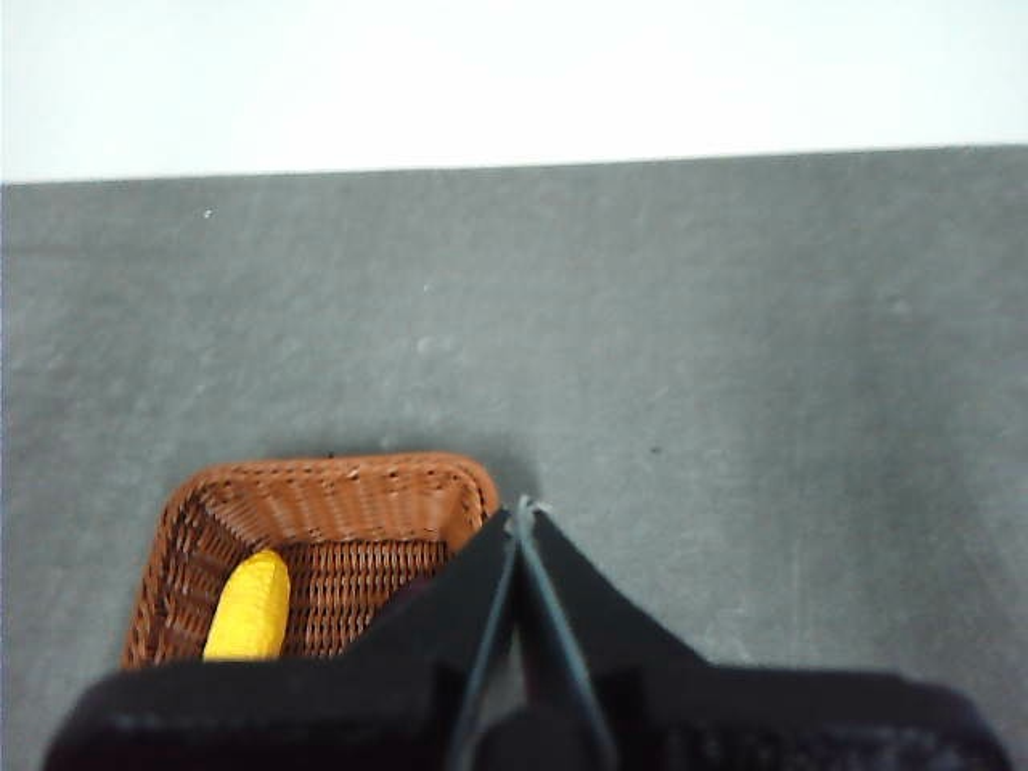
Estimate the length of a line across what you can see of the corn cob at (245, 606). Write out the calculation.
True span ≈ 3.9 cm
Opposite edges: (219, 599), (287, 618)
Span in the image = √((287 − 219)² + (618 − 599)²) = 71 px
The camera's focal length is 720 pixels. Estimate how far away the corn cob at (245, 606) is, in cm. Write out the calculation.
Depth = focal length × true span / span in the image = 720 × 3.9 / 71 = 39.5 cm
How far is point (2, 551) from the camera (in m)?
0.47
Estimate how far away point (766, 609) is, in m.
0.43
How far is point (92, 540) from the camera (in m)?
0.47
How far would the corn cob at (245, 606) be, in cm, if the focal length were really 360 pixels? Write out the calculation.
Depth = focal length × true span / span in the image = 360 × 3.9 / 71 = 19.8 cm
